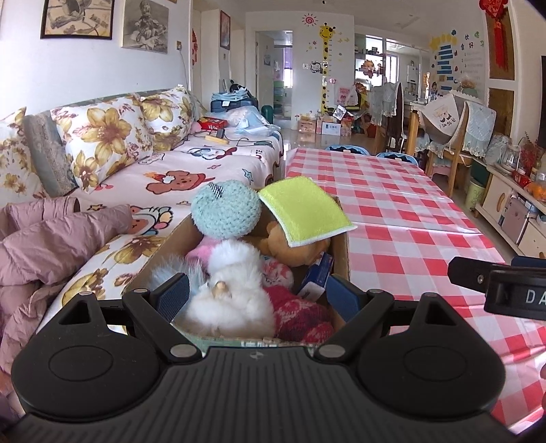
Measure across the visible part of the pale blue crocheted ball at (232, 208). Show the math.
Actual span ≈ 9.1 cm
Edges: (191, 212), (261, 206)
Span in pixels = √((261 − 191)² + (212 − 206)²) = 70 px
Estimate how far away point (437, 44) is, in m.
2.069
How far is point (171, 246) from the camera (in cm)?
28.5
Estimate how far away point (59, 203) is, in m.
0.469
